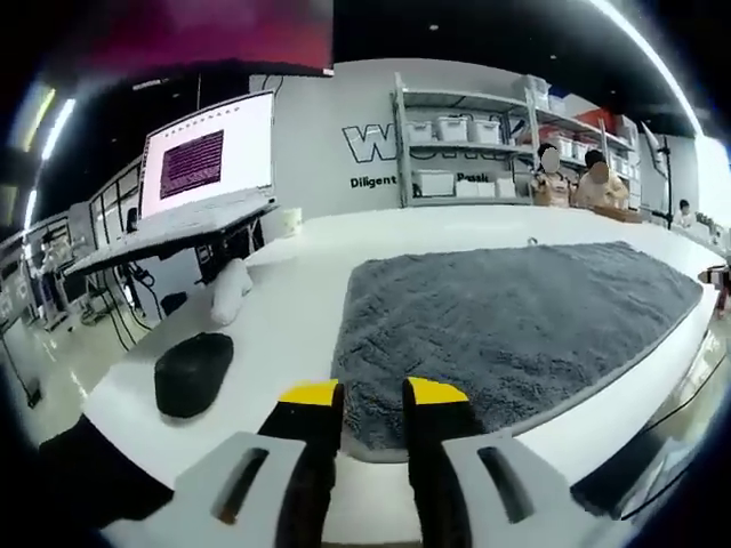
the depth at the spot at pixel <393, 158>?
around 257.7 centimeters
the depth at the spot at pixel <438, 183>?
around 232.8 centimeters
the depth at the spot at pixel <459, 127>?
around 188.4 centimeters
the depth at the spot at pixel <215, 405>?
around 13.4 centimeters
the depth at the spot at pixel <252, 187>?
around 37.7 centimeters
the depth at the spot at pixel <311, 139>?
around 245.1 centimeters
